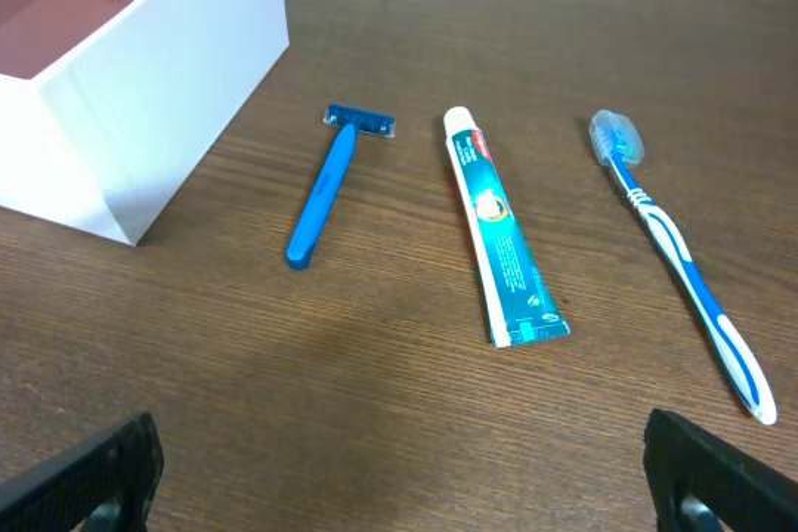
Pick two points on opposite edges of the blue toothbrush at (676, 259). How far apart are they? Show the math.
Actual size ≈ 18.9 cm
Endpoints: (599, 111), (762, 423)
Size in pixels = √((762 − 599)² + (423 − 111)²) = 352 px
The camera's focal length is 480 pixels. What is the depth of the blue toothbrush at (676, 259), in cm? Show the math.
Depth = focal length × actual size ÷ size in pixels = 480 × 18.9 ÷ 352 = 25.8 cm
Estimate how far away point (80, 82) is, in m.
0.175
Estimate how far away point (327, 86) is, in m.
0.319
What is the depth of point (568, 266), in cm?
24.6
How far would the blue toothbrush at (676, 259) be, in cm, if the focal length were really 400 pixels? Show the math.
Depth = focal length × actual size ÷ size in pixels = 400 × 18.9 ÷ 352 = 21.5 cm
